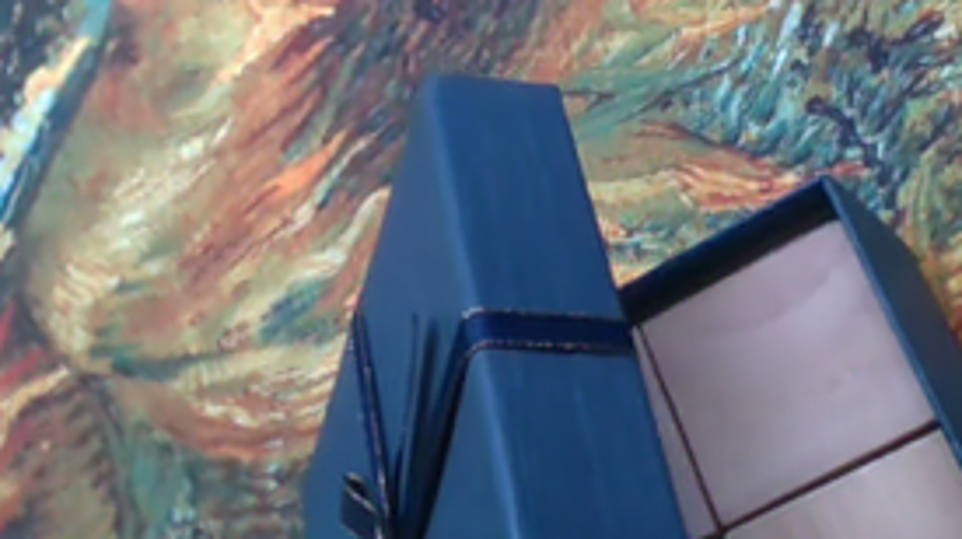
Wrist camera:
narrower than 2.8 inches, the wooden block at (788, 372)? yes
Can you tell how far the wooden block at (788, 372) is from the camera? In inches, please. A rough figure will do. Somewhere near 15 inches.
